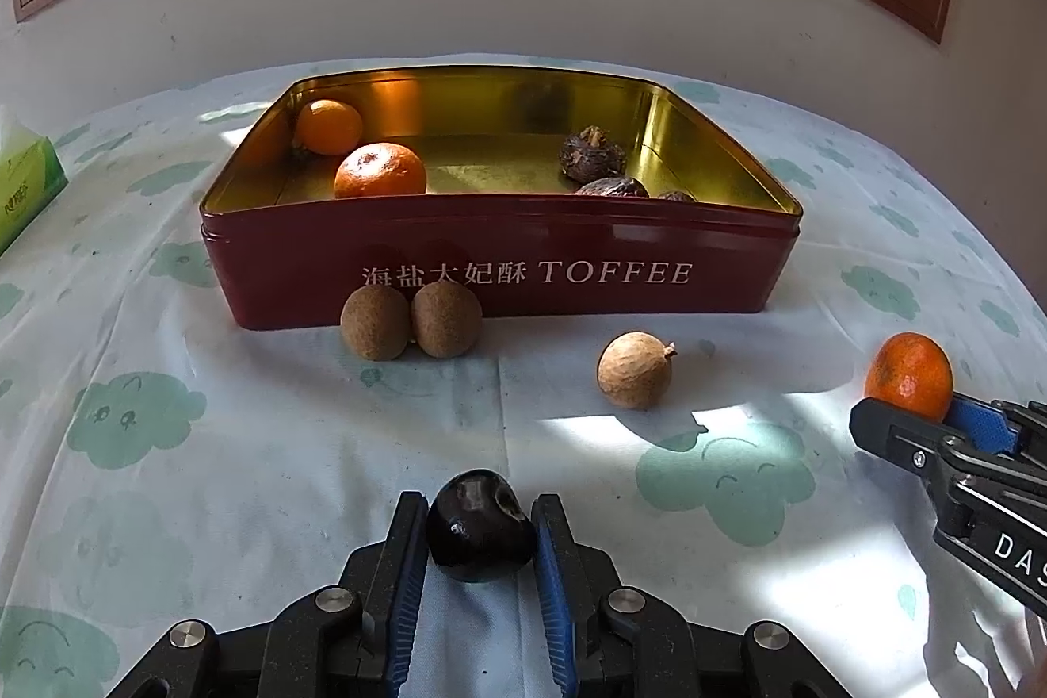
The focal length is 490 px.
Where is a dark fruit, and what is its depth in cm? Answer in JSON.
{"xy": [477, 535], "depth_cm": 10.6}
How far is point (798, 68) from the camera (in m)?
0.502
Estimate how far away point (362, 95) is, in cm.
26.3
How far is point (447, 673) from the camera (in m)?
0.102
